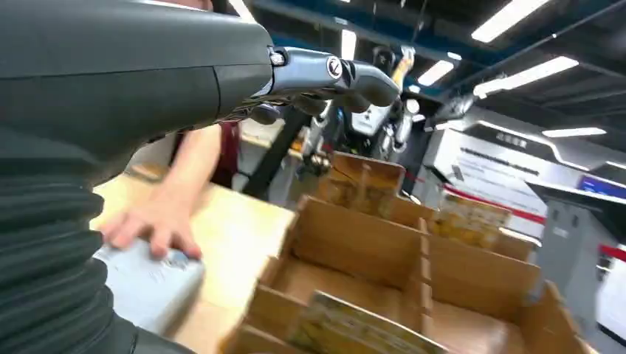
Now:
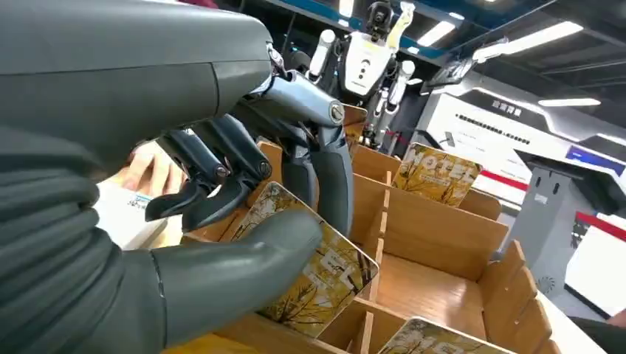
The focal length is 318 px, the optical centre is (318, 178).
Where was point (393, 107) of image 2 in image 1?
[400, 144]
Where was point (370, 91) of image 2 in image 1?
[377, 130]
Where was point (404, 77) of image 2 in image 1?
[409, 115]
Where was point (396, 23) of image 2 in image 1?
[398, 65]
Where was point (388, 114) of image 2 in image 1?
[396, 152]
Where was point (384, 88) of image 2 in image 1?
[389, 126]
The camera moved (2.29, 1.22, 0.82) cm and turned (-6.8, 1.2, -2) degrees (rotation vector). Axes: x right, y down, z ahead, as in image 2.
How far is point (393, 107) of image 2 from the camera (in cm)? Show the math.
In image 1: (400, 144)
Lens distortion: small
Corrected for the turn = (400, 144) rotated by (6.8, -1.2, 2) degrees = (396, 108)
Parallax in x = 396 − 393 = 3 px, too small to triangulate
Depth ≈ 193.3 cm
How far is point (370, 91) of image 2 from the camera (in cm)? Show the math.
In image 1: (377, 130)
Lens distortion: small
Corrected for the turn = (377, 130) rotated by (6.8, -1.2, 2) degrees = (374, 93)
Parallax in x = 374 − 370 = 4 px, too small to triangulate
Depth ≈ 192.4 cm
